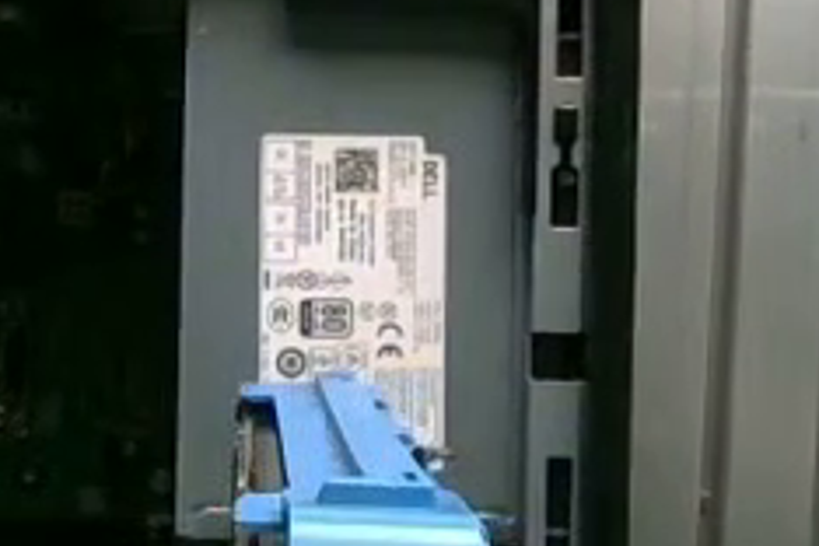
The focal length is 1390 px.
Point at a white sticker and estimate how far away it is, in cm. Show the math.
Position in the image: (355, 253)
Edge pixels: (261, 289), (446, 293)
Apparent size = √((446 - 261)² + (293 - 289)²) = 185 px
Actual size ≈ 4.3 cm
Distance = focal length × actual size / apparent size = 1390 × 4.3 / 185 = 32.3 cm
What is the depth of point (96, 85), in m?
0.457
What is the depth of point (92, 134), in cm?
45.7
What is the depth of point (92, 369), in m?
0.459
